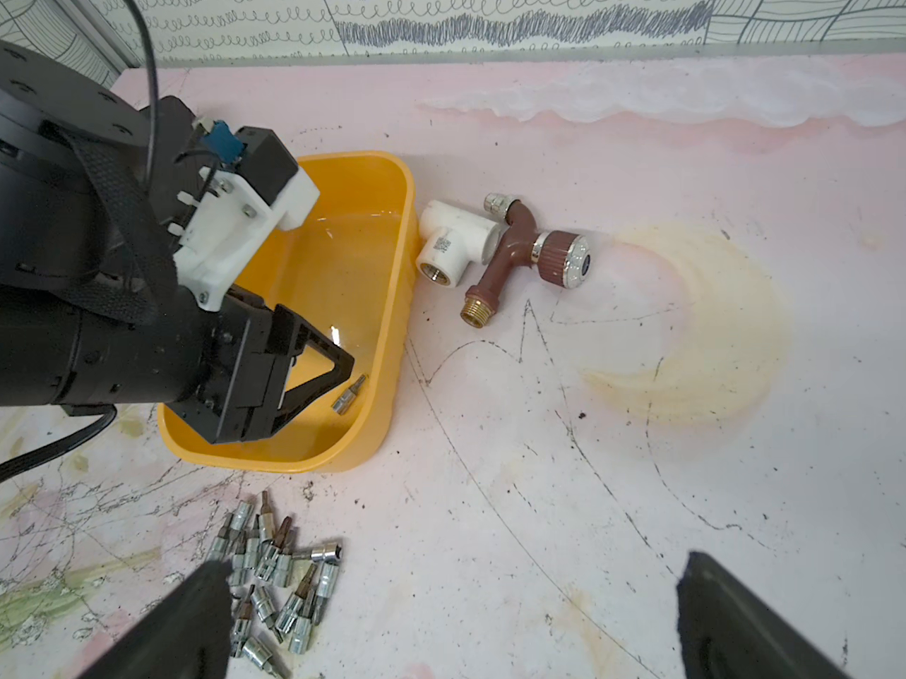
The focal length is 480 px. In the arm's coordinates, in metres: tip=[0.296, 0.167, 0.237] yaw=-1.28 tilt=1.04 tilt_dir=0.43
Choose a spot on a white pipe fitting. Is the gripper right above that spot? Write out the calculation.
White pipe fitting: pixel (462, 236)
Where the gripper would land: (532, 613)
Error right in the picture: about -0.031 m
Error up in the picture: about 0.237 m
Picture right, in the arm's axes = (cos(yaw), sin(yaw)) = (cos(-1.28), sin(-1.28)) = (0.287, -0.958)
Picture up, in the arm's axes = (-sin(yaw), cos(yaw)) = (0.958, 0.287)
Move = error right * picture right + error up * picture up = -0.031 * (0.287, -0.958) + 0.237 * (0.958, 0.287) = (0.218, 0.098) m
New position = tip + move = (0.296, 0.167) + (0.218, 0.098) = (0.514, 0.265) m
Length of the move = sqrt(0.218^2 + 0.098^2) = 0.239 m
Lined up (within 0.02 m)? 0.239 >= 0.02, so no
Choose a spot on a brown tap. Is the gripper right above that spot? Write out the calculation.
Brown tap: pixel (556, 251)
Where the gripper would land: (532, 613)
Error right in the picture: about 0.038 m
Error up in the picture: about 0.209 m
Picture right, in the arm's axes = (cos(yaw), sin(yaw)) = (cos(-1.28), sin(-1.28)) = (0.287, -0.958)
Picture up, in the arm's axes = (-sin(yaw), cos(yaw)) = (0.958, 0.287)
Move = error right * picture right + error up * picture up = 0.038 * (0.287, -0.958) + 0.209 * (0.958, 0.287) = (0.211, 0.024) m
New position = tip + move = (0.296, 0.167) + (0.211, 0.024) = (0.507, 0.191) m
Length of the move = sqrt(0.211^2 + 0.024^2) = 0.212 m
Lined up (within 0.02 m)? 0.212 >= 0.02, so no
